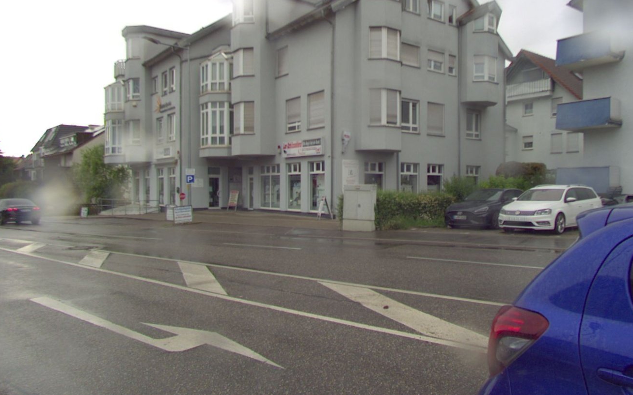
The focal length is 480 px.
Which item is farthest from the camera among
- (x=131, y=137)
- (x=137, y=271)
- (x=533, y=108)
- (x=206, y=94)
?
(x=533, y=108)

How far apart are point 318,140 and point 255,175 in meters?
6.68

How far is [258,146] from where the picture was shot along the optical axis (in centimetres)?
2558

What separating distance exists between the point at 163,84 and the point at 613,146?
25.7 m

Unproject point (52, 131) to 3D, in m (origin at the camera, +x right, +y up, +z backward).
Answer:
(-41.13, 10.03, -76.39)

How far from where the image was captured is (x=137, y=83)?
1369 inches

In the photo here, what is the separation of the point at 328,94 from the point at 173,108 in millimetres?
12018

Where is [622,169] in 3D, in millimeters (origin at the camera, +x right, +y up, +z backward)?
(12318, 1099, -19148)

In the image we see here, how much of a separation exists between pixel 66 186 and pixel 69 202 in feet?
12.5

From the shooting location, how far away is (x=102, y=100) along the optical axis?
35.4 metres

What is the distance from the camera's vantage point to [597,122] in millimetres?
18761

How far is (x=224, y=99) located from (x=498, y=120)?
54.3 feet

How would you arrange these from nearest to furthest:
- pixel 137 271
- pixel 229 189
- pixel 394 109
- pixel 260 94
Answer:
pixel 137 271
pixel 394 109
pixel 260 94
pixel 229 189

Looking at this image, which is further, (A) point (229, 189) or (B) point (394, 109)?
(A) point (229, 189)

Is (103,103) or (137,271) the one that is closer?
(137,271)

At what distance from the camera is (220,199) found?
30.1 metres

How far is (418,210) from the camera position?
1805 cm

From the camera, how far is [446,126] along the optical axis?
86.8 ft

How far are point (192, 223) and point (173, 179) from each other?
31.9 ft

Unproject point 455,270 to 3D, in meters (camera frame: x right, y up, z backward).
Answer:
(2.48, -1.26, -8.58)

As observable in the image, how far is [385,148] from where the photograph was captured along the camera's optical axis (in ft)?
72.3

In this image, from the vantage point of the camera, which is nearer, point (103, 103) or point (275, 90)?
point (275, 90)

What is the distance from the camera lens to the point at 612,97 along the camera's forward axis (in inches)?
752
